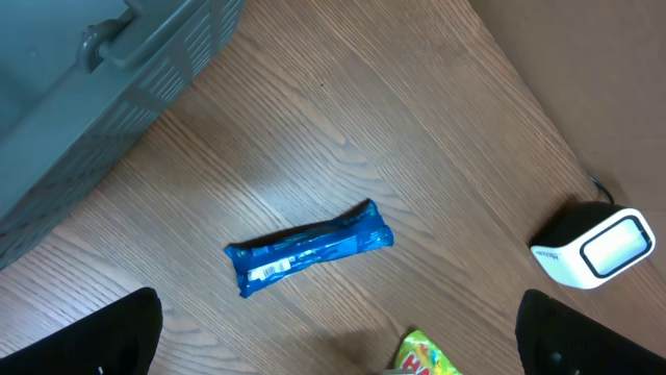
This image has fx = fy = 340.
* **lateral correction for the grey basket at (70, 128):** Left.
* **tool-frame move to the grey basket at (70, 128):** Left 0.13 m, then up 0.03 m, then forward 0.09 m.
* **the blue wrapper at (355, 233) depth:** 0.40 m.
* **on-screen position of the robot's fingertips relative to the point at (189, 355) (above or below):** Above.
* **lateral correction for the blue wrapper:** Right.
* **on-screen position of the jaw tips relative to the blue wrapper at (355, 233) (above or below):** Below.
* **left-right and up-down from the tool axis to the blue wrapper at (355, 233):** Right 0.02 m, then down 0.15 m.
